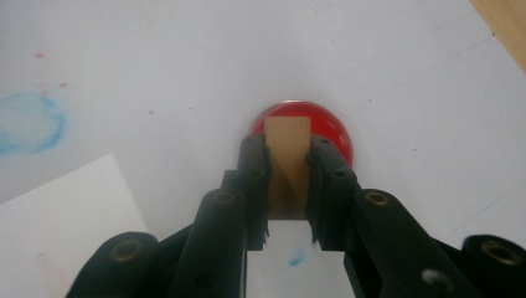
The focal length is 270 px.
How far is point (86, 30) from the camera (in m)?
0.205
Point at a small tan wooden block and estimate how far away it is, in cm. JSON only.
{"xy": [287, 129], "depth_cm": 9.5}
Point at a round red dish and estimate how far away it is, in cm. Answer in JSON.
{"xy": [328, 127], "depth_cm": 19.8}
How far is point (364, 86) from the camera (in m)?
0.225
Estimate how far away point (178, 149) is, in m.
0.194
